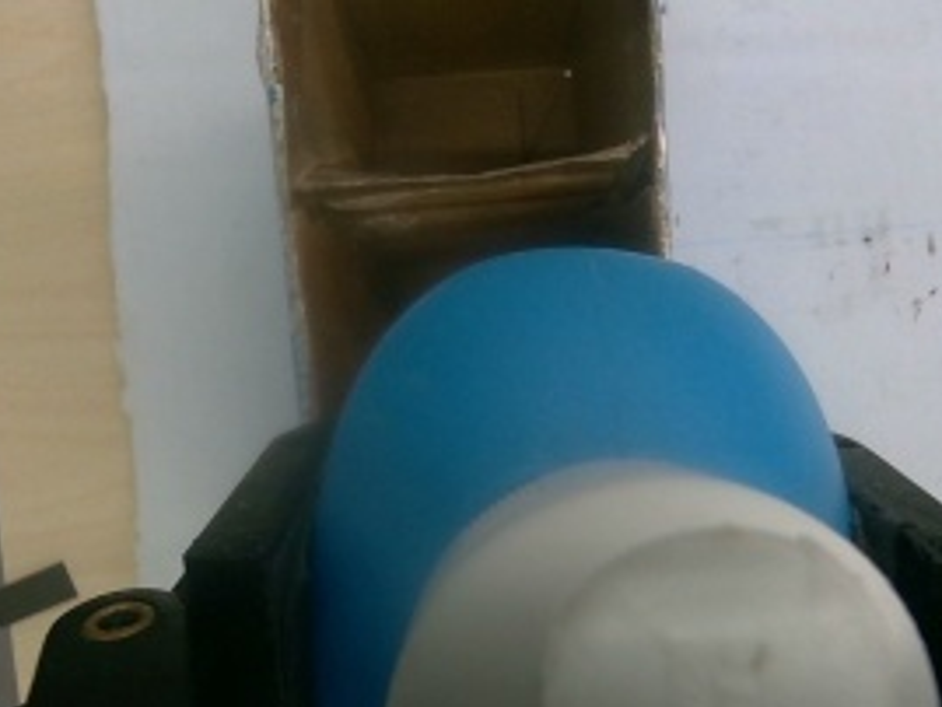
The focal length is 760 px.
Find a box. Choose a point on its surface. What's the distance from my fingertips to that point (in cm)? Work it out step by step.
Where the fingertips would meet: at (548, 471), depth ≈ 11.4 cm
Box: at (471, 113), depth ≈ 36.7 cm
Forward = object depth - fingertip depth = 36.7 - 11.4 = 25.3 cm
Right of the fingertips ≈ -1.6 cm
Down from the fingertips ≈ -15.6 cm
Straight-line distance = √(forward² + right² + down²) = √(25.3² + (-1.6)² + (-15.6)²) = 29.8 cm
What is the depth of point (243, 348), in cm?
38.1
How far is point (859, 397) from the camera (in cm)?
37.6
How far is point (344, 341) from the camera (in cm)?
25.0
